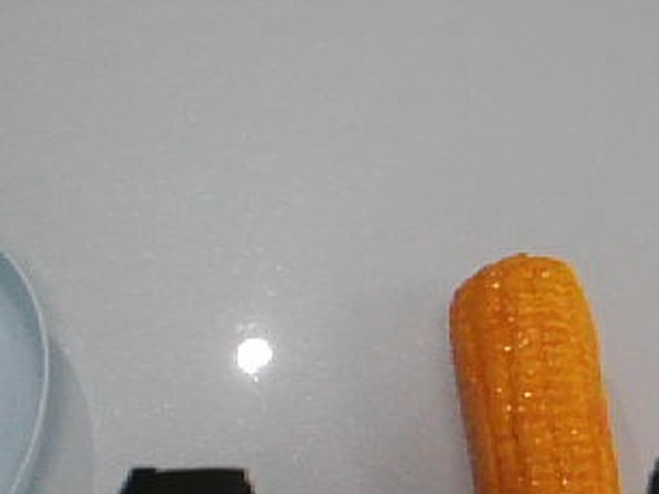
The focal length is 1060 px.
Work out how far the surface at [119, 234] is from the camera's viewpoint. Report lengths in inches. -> 15.9 in.
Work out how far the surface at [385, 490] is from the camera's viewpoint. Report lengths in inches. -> 12.9 in.
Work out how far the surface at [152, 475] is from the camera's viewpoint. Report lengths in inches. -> 4.3 in.
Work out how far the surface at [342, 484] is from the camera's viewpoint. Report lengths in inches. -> 13.1 in.
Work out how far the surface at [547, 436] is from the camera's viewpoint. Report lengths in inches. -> 11.2 in.
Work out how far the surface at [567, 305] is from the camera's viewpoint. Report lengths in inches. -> 12.1 in.
